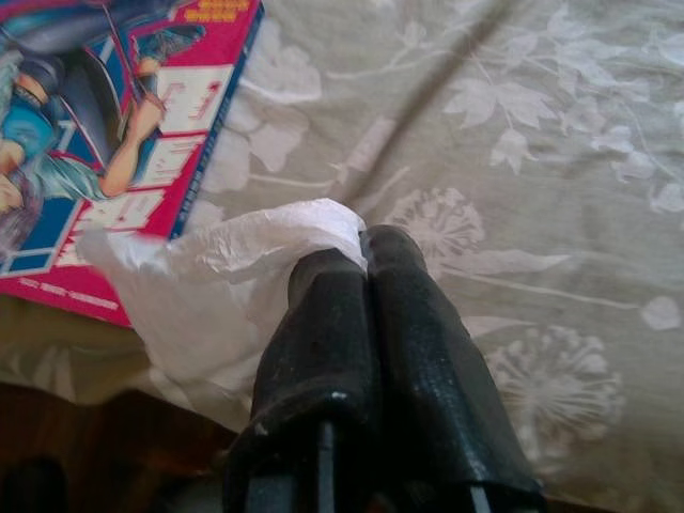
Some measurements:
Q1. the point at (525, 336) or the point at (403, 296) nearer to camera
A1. The point at (403, 296)

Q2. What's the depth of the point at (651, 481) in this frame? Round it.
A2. 0.26 m

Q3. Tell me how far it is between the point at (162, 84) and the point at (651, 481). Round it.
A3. 0.37 m

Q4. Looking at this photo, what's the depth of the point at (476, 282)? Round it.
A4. 0.24 m

